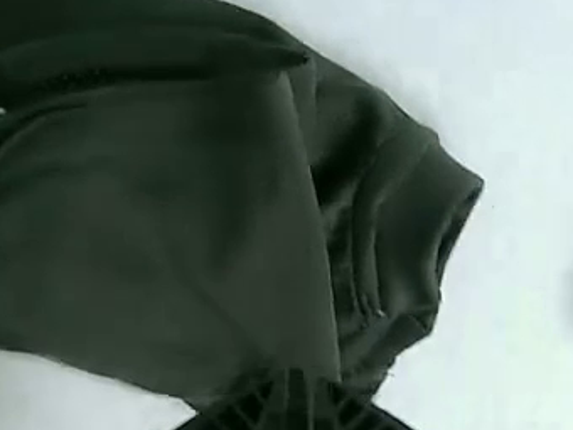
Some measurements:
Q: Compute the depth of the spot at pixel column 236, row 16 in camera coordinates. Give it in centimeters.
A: The camera is 21.7 cm from the spot at pixel column 236, row 16.
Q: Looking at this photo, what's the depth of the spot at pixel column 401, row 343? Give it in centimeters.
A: Roughly 22.4 cm.
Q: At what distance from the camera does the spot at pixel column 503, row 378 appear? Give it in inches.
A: Close to 9.3 in.
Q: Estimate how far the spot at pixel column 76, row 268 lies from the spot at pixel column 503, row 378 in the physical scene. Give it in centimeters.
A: I get 13.4 cm.
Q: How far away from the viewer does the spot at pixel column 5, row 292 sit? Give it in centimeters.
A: About 21.7 cm from the camera.
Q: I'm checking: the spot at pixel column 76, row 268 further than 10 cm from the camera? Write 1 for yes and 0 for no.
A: 1
